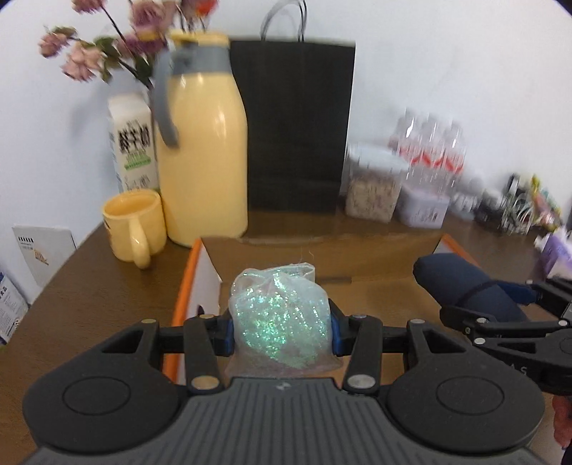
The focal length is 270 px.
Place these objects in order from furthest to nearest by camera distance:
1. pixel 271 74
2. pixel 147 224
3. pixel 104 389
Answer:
pixel 271 74, pixel 147 224, pixel 104 389

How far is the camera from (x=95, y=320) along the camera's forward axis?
0.252m

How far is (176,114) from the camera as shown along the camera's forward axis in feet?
0.952

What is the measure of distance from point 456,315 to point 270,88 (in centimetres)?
42.8

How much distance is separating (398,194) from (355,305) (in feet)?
0.871

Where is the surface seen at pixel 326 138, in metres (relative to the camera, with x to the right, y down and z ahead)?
(0.075, -0.177, 0.442)

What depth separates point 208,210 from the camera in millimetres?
367

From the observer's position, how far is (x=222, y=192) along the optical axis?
36.7 cm

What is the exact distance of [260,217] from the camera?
491mm

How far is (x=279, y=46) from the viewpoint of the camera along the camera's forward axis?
1.207 feet

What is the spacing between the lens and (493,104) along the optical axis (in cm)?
46.3

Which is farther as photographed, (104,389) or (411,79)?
(411,79)

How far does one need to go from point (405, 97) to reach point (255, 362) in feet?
1.969

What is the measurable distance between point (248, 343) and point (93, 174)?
739 millimetres

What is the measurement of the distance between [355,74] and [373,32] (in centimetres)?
11.3

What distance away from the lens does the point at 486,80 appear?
16.99 inches

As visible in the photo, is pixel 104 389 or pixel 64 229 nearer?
pixel 104 389

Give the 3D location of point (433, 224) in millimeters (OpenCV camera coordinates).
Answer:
(315, -32, 503)

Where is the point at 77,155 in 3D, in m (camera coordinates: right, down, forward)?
(-0.581, -0.235, 0.555)

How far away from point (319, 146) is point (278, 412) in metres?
0.454

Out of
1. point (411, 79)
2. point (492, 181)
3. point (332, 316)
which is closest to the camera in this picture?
point (332, 316)

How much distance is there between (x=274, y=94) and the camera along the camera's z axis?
41.2cm

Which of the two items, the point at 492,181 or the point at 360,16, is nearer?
the point at 360,16
